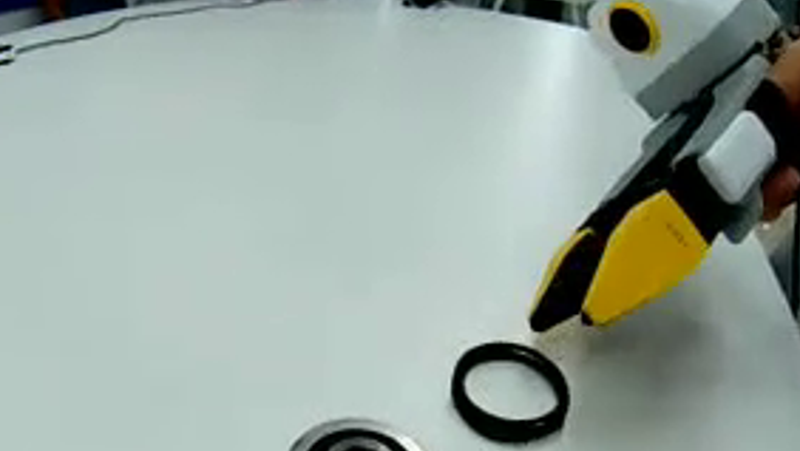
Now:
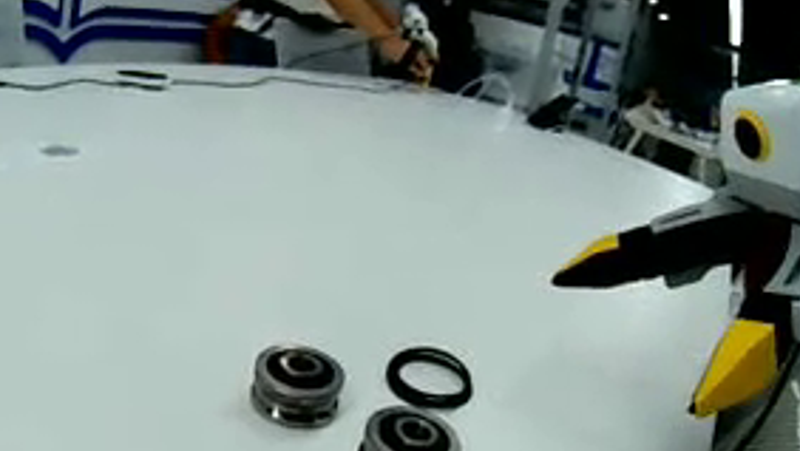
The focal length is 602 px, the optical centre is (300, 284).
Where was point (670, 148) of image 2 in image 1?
[538, 1]
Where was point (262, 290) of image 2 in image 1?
[223, 317]
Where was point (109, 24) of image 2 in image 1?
out of view
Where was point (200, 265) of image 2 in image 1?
[121, 300]
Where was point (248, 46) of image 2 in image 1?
out of view
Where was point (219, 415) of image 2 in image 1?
out of view
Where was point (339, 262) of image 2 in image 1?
[302, 235]
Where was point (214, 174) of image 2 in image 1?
[96, 151]
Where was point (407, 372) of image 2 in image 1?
[475, 393]
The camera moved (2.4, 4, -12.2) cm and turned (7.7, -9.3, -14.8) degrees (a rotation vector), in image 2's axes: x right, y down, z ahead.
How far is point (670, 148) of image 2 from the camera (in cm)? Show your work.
In image 1: (538, 1)
Lens distortion: too large to triangulate
Estimated depth: about 408.7 cm
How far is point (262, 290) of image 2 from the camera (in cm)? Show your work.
In image 1: (223, 317)
Lens distortion: small
Without the rotation = (223, 317) rotated by (-7.7, 9.3, 14.8) degrees = (303, 389)
Disparity in y = 389 - 290 = 99 px
Pixels from centre = 389 - 284 = 105 px
Depth = (focal length * move down - pixels from centre * move ahead) / disparity = (602 * 4 - 105 * (-12.2)) / 99 = (2408 - (-1281)) / 99 = 3689 / 99 = 37.3 cm
